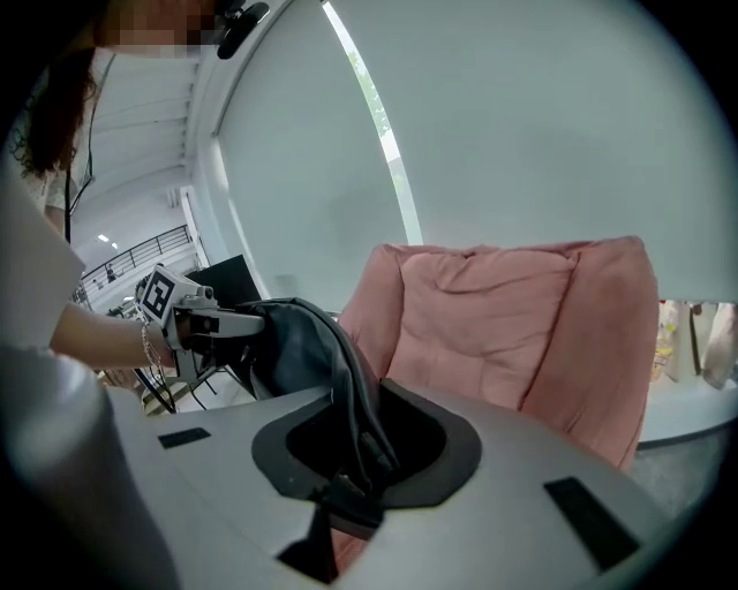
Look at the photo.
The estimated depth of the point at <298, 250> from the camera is 102.0 cm.
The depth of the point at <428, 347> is 41.9 cm.
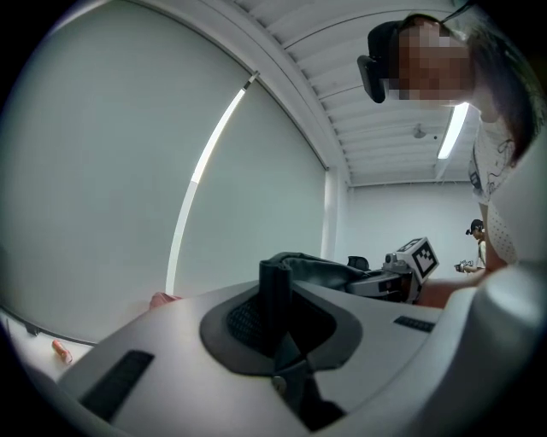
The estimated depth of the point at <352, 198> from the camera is 266.0 cm.
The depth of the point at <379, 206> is 228.6 cm.
